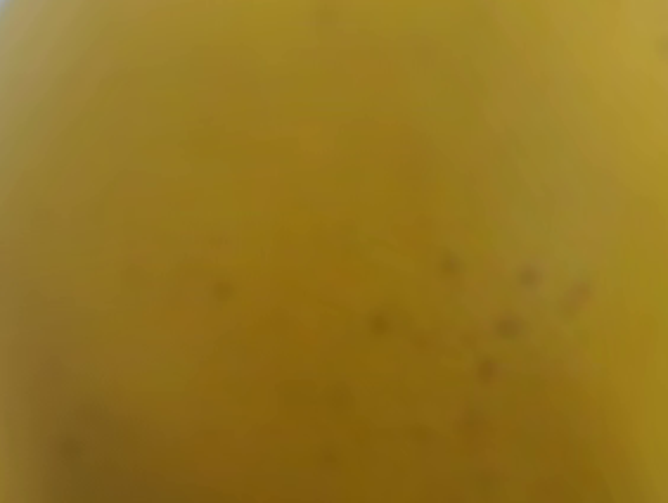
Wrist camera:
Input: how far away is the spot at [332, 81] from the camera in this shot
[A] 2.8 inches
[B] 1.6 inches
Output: A
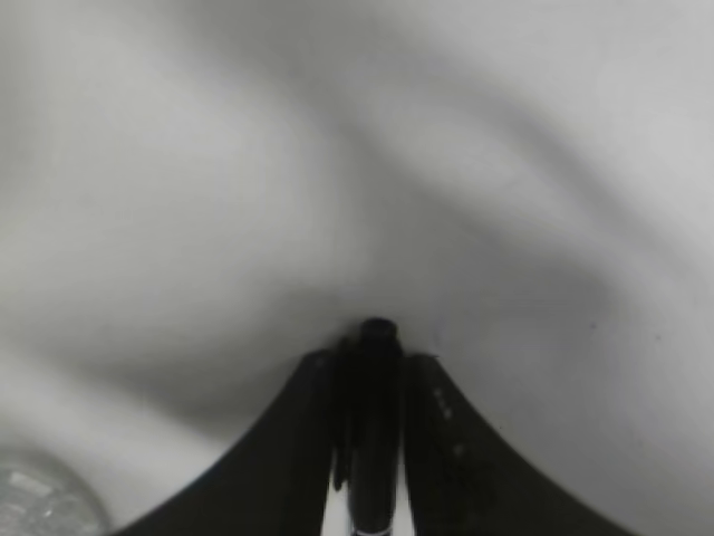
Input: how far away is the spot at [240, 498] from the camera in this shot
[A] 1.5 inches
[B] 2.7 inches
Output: B
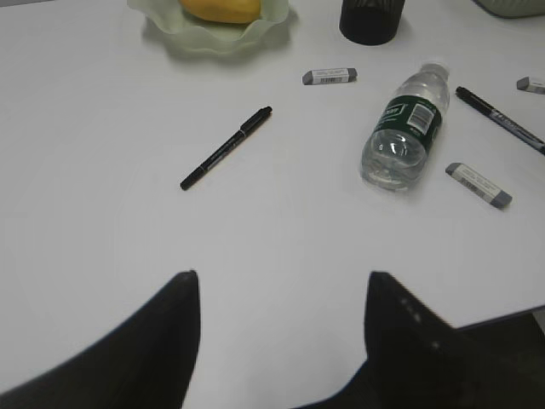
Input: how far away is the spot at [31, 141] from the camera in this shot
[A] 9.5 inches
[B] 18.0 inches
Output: B
